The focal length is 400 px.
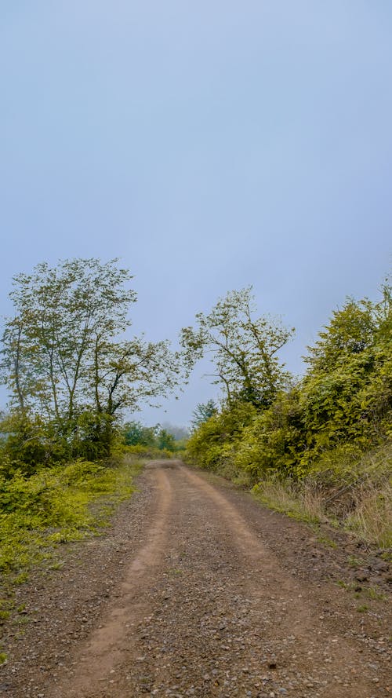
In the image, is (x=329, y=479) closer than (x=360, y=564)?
No

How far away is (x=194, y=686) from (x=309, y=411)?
31.0 feet

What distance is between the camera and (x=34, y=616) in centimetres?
455

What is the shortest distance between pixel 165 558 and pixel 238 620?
2.53 m

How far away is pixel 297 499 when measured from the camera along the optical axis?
33.1 ft

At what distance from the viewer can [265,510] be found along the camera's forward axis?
10.0 metres

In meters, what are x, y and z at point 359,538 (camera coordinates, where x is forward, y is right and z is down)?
(6.66, 2.70, 3.12)

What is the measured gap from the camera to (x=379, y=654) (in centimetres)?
347

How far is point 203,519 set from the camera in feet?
30.4

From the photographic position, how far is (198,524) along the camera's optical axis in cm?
871

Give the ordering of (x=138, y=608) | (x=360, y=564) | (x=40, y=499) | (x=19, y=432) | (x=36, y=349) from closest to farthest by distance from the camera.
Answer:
(x=138, y=608)
(x=360, y=564)
(x=40, y=499)
(x=19, y=432)
(x=36, y=349)

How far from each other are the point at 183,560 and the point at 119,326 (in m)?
19.6

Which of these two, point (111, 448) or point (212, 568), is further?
point (111, 448)

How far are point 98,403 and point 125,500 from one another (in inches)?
489

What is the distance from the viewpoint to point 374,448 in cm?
927

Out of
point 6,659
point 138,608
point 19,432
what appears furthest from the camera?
point 19,432

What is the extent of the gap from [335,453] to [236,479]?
21.3 feet

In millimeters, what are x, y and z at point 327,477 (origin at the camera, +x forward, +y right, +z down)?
(9680, 3150, 3084)

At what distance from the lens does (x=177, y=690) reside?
10.2ft

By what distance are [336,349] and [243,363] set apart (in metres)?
11.5

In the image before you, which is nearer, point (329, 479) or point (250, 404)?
point (329, 479)

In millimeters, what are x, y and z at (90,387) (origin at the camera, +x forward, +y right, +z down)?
(23781, -6214, 2264)

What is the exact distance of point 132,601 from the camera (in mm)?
4848
